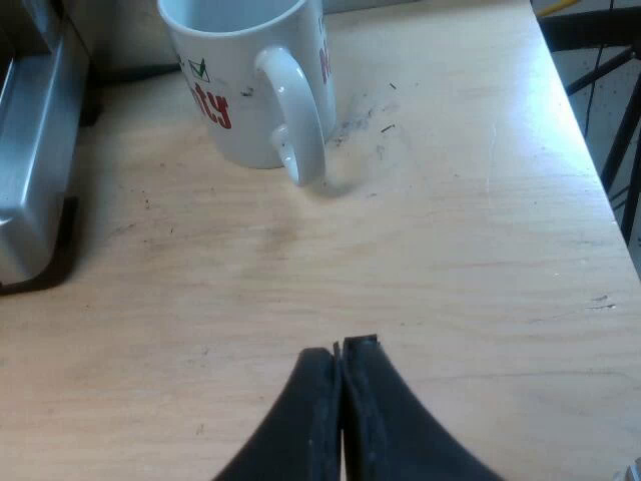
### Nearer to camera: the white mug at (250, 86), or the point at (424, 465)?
the point at (424, 465)

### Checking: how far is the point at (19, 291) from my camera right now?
34.0 centimeters

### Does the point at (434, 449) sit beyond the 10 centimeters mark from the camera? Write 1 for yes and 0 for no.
0

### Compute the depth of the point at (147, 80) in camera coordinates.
42.7 centimeters

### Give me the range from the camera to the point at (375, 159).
36.5 centimeters

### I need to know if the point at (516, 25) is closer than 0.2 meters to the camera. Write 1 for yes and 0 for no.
0

